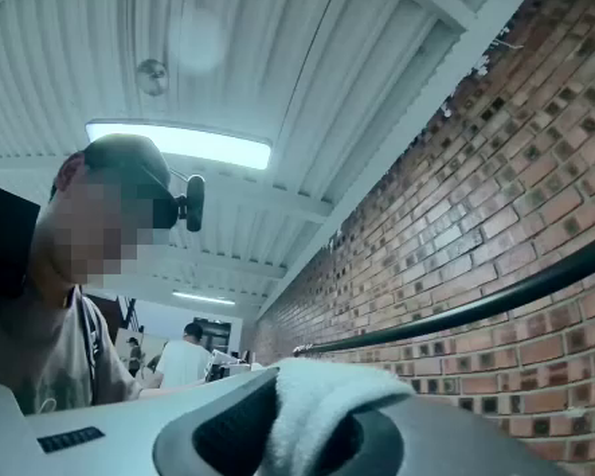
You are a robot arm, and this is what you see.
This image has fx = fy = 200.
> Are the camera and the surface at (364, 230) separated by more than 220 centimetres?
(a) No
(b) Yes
a
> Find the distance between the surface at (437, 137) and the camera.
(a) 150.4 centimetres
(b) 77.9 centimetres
b
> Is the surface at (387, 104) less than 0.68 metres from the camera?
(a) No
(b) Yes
a
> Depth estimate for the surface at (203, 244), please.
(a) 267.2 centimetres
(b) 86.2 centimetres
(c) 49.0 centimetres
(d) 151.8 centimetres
a
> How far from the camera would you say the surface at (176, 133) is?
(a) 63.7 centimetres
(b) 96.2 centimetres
b
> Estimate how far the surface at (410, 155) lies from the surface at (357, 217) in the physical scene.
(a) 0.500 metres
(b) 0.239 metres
a
